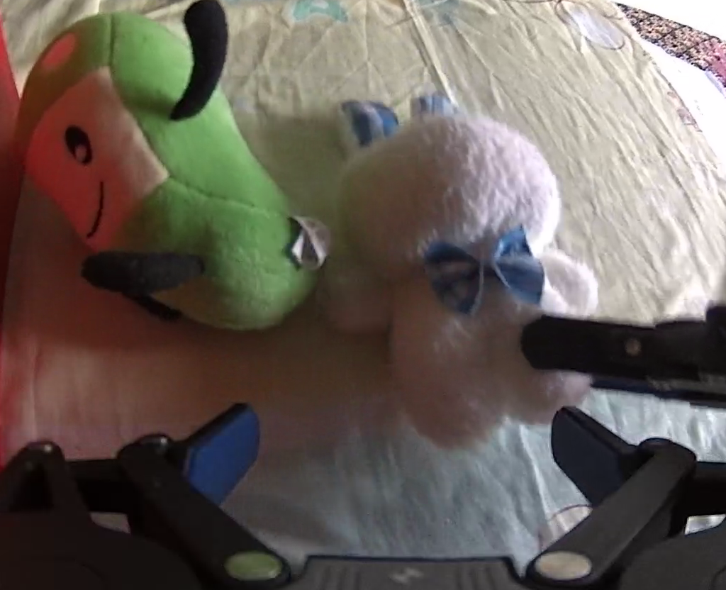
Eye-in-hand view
Let me know the depth of point column 512, row 37. 326 millimeters.
Let me know the depth of point column 549, row 566. 59 millimeters.
Let me know the depth of point column 59, row 242. 194 millimeters.
Let me know the depth of point column 455, row 193. 173 millimeters.
